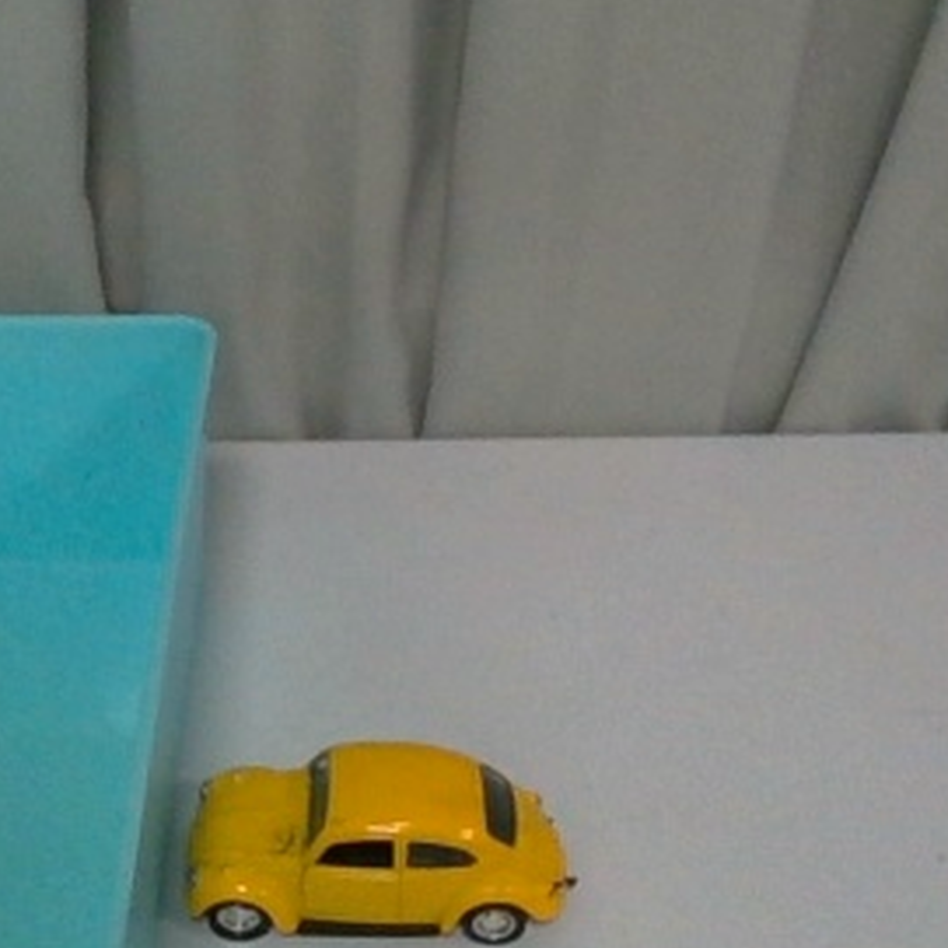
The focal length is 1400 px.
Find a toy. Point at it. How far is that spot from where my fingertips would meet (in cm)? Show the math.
Where the fingertips would meet: pixel (436, 678), depth ≈ 10.2 cm
Toy: pixel (390, 837), depth ≈ 37.1 cm
Ahead = object depth - fingertip depth = 37.1 - 10.2 = 26.9 cm
Right of the fingertips ≈ 1.1 cm
Down from the fingertips ≈ 9.9 cm
Straight-line distance = √(ahead² + right² + down²) = √(26.9² + 1.1² + 9.9²) = 28.7 cm
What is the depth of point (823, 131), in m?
0.523
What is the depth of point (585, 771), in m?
0.444
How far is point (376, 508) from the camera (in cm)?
55.6
